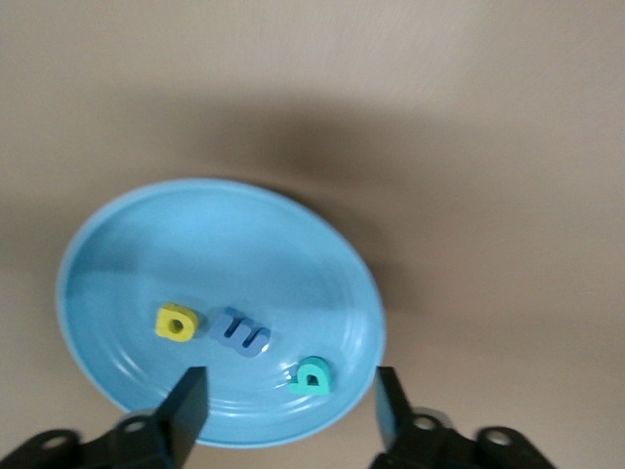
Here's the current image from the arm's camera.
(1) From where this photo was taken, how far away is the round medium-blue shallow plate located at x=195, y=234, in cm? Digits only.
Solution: 22.9
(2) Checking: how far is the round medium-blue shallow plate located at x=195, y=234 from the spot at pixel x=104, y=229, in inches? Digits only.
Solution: 2.0
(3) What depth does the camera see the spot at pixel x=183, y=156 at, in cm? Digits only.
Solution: 21.5
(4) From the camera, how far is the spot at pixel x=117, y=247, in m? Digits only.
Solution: 0.227
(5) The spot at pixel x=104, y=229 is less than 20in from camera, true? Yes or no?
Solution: Yes
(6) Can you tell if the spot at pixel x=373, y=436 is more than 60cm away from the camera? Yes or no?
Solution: No
